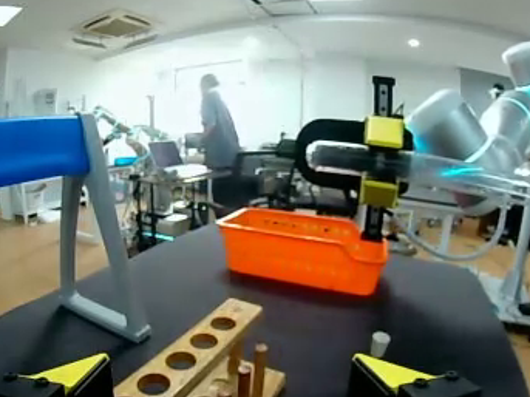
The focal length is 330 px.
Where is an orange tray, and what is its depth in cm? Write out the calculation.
Pixel: (280, 246)
Opposite edges: (221, 232), (383, 264)
Apparent span = sqrt((383 - 221)^2 + (264 - 232)^2) = 165 px
Actual span: about 27.6 cm
Depth = focal length * actual span / apparent span = 330 * 27.6 / 165 = 55.2 cm
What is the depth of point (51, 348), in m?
0.35
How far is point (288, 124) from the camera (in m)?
5.22
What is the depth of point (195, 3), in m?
2.98
